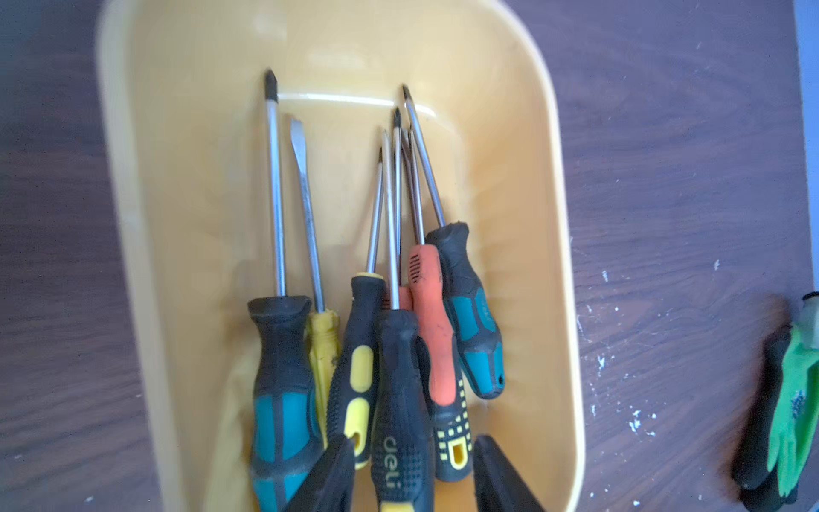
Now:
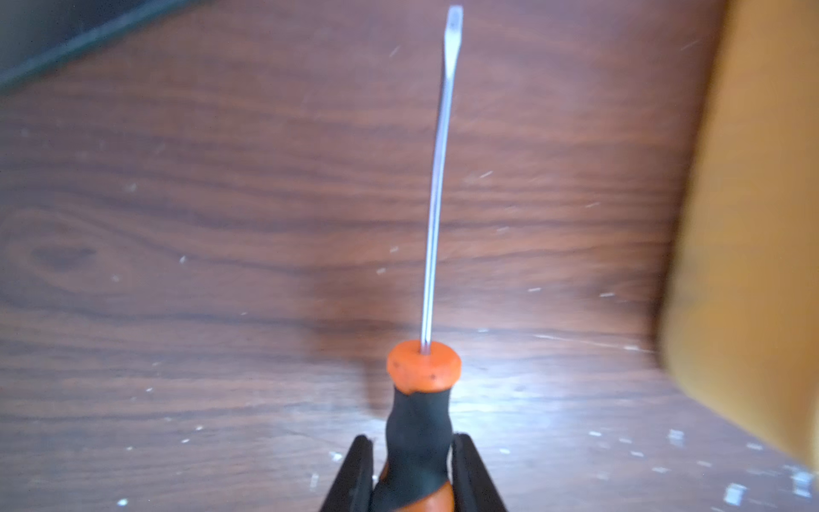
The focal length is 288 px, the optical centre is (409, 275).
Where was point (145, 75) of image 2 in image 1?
out of view
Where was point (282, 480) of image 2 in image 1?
out of view
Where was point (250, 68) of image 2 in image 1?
out of view
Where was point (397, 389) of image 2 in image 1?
moved
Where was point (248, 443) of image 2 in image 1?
out of view
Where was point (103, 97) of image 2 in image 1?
out of view
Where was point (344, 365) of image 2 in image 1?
out of view
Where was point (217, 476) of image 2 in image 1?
out of view
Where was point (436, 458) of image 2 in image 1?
on the gripper
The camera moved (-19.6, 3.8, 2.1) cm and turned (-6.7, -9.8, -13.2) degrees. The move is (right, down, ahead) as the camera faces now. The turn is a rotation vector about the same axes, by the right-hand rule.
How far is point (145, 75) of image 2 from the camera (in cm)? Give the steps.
In image 1: out of view, so can't triangulate
Depth ≈ 9.8 cm
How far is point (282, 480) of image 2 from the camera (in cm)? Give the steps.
In image 1: out of view, so can't triangulate
Depth ≈ 13.2 cm
